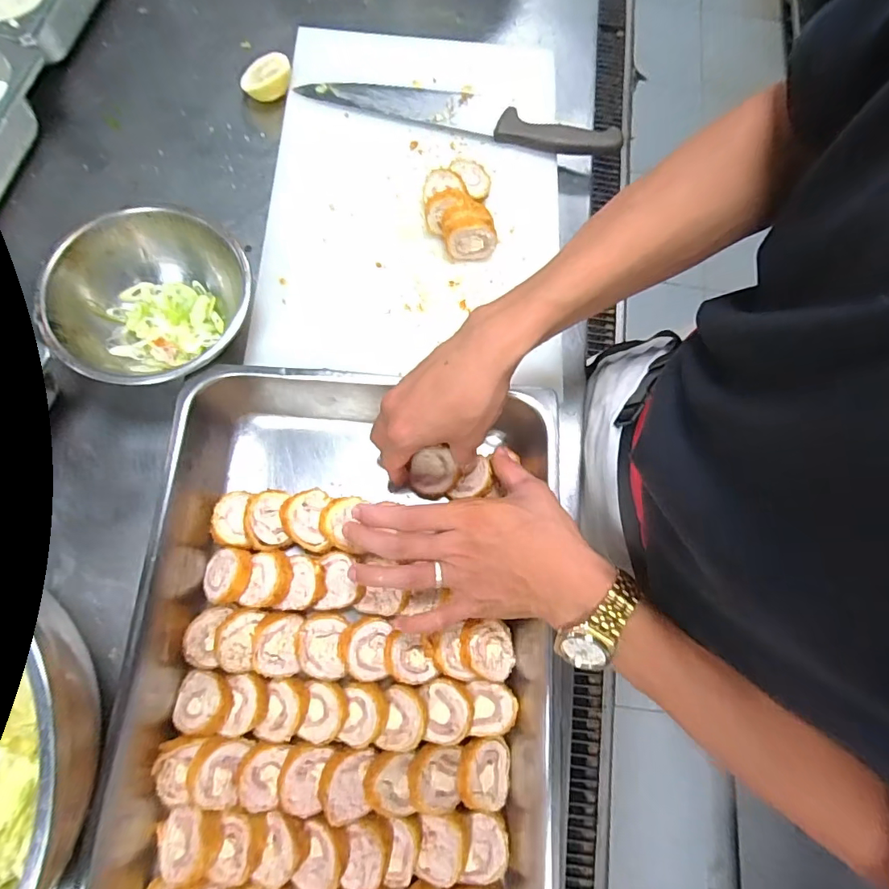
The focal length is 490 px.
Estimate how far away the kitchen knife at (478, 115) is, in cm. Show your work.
Edge pixels: (296, 86), (618, 152)
True size across the view ~ 36.9 cm
Apparent size = sqrt((618 - 296)**2 + (152 - 86)**2) = 329 px
Distance = focal length * true size / apparent size = 490 * 36.9 / 329 = 55.0 cm
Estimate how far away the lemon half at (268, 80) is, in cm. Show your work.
Edge pixels: (267, 53), (267, 103)
True size across the view ~ 5.7 cm
Apparent size = 103 - 53 = 50 px
Distance = focal length * true size / apparent size = 490 * 5.7 / 50 = 55.9 cm
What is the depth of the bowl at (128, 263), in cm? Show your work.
Edge pixels: (36, 295), (251, 295)
True size across the view ~ 19.6 cm
Apparent size = 251 - 36 = 215 px
Distance = focal length * true size / apparent size = 490 * 19.6 / 215 = 44.7 cm
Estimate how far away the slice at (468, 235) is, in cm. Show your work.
Edge pixels: (470, 200), (470, 262)
True size across the view ~ 6.2 cm
Apparent size = 262 - 200 = 62 px
Distance = focal length * true size / apparent size = 490 * 6.2 / 62 = 49.0 cm
